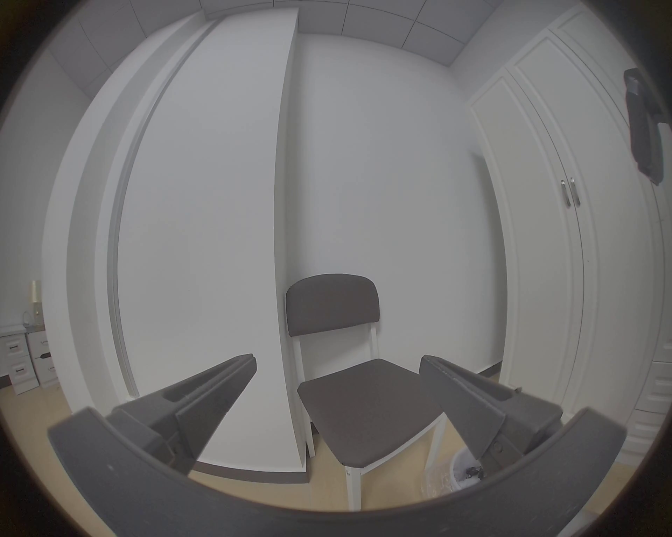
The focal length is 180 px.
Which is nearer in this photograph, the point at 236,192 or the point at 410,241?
the point at 236,192

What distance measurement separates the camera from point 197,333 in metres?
0.423

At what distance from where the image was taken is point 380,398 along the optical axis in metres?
0.448

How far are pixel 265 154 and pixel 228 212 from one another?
0.214 m

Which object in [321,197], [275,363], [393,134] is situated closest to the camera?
[275,363]

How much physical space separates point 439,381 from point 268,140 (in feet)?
2.201

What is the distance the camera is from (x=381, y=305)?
808mm

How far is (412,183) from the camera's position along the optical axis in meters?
0.869

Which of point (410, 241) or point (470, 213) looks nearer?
point (410, 241)

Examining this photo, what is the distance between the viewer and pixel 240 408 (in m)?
0.426

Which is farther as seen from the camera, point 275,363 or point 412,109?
point 412,109

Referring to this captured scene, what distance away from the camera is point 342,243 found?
2.589 feet

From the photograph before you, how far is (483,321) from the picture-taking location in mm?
925

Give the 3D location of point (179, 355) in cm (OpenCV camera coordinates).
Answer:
(-47.6, 26.2, 40.6)

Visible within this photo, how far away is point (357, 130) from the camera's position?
0.830m

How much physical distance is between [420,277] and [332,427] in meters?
0.738

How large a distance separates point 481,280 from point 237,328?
49.57 inches

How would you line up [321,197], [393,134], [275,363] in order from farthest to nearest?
[393,134] > [321,197] > [275,363]

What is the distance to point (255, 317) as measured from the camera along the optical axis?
45.4cm

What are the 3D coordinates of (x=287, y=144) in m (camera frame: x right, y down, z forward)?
(-0.239, -0.608, 0.765)

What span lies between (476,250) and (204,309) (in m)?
1.338

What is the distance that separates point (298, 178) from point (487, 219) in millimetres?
1201

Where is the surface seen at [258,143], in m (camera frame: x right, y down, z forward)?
(-0.247, -0.394, 0.473)
